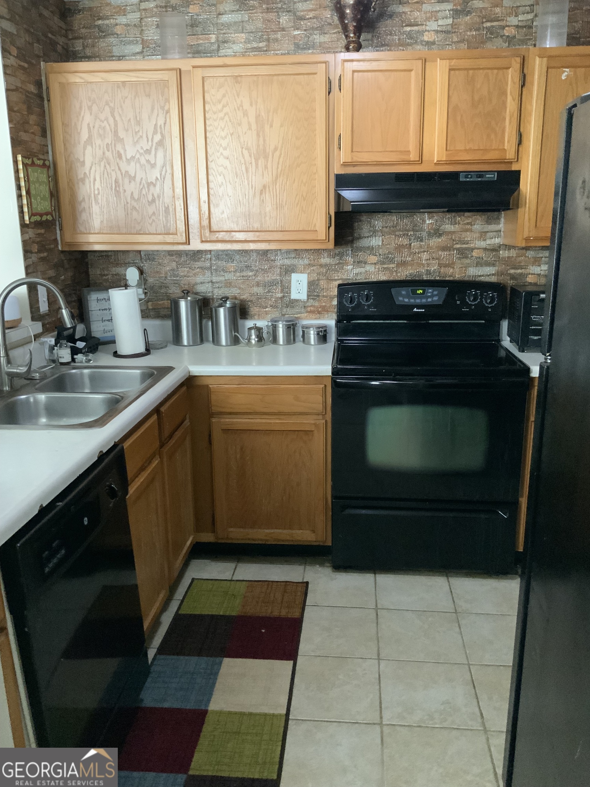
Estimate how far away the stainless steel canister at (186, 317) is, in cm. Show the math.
Edge pixels: (185, 289), (187, 346)
Physical size ≈ 27.3 cm
Apparent size = √((187 − 185)² + (346 − 289)²) = 57 px
Focal length ≈ 660 px
Depth = focal length × physical size / apparent size = 660 × 27.3 / 57 = 316.1 cm
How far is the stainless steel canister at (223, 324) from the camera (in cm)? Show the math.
Edge pixels: (225, 296), (225, 346)
Physical size ≈ 23.6 cm
Apparent size = 346 − 296 = 50 px
Depth = focal length × physical size / apparent size = 660 × 23.6 / 50 = 311.5 cm
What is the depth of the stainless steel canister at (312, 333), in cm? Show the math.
Edge pixels: (301, 333), (327, 333)
Physical size ≈ 12.5 cm
Apparent size = 327 − 301 = 26 px
Depth = focal length × physical size / apparent size = 660 × 12.5 / 26 = 317.3 cm
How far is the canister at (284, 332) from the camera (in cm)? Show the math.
Edge pixels: (267, 324), (297, 324)
Physical size ≈ 13.9 cm
Apparent size = 297 − 267 = 30 px
Depth = focal length × physical size / apparent size = 660 × 13.9 / 30 = 305.8 cm
